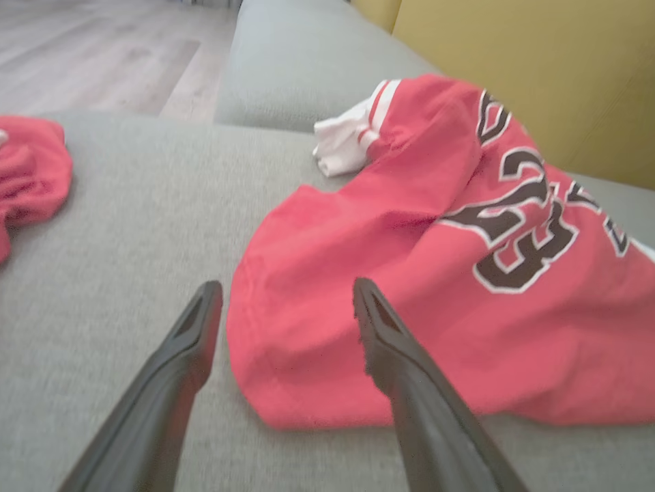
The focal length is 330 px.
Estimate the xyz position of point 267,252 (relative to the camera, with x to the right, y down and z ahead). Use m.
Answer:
(-0.033, 0.003, 0.179)

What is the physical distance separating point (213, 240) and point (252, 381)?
10.6 centimetres

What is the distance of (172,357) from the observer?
0.230 feet

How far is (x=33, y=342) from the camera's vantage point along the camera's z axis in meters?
0.140

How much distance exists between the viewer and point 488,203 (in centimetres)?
20.9

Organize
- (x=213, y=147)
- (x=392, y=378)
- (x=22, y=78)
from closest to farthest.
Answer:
(x=392, y=378), (x=213, y=147), (x=22, y=78)

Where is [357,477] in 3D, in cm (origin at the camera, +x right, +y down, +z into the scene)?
(1.3, 9.9, 14.0)

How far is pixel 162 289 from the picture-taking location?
0.582ft

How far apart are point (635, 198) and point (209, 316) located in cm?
56.8

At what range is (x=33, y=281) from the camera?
0.162 meters

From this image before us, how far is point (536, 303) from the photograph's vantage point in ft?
0.598

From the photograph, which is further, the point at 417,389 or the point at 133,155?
the point at 133,155

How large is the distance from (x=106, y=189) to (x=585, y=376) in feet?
1.044

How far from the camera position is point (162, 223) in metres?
0.216

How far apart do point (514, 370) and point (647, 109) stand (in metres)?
0.643

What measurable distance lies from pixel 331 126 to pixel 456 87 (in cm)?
9.7

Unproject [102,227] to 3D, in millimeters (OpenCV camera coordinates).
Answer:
(-147, -13, 202)

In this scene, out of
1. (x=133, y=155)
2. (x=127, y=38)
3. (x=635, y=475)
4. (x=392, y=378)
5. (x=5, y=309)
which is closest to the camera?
(x=392, y=378)

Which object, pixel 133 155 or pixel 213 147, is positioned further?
pixel 213 147

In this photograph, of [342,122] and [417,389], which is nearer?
[417,389]

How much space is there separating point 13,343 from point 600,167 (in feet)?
2.709

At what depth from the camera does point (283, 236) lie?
7.64 inches

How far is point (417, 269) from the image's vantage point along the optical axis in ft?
0.570
